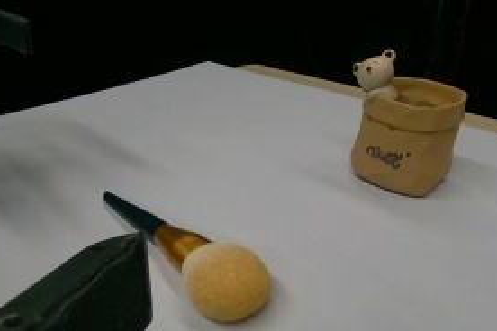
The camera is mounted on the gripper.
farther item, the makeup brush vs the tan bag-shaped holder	tan bag-shaped holder
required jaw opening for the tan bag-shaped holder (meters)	0.075
